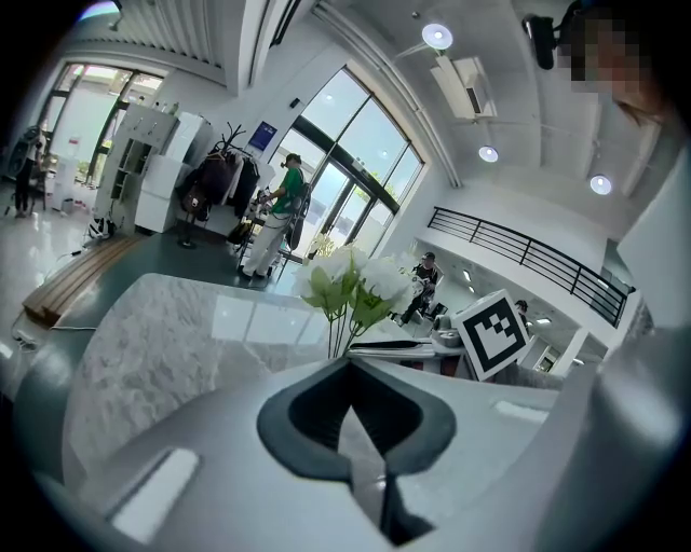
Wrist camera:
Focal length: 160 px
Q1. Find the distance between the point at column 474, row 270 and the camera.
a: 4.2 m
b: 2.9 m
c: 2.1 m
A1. a

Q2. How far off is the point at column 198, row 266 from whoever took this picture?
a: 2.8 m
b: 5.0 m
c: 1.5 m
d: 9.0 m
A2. c

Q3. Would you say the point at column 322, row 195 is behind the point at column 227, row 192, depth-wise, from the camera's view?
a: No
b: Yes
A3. b

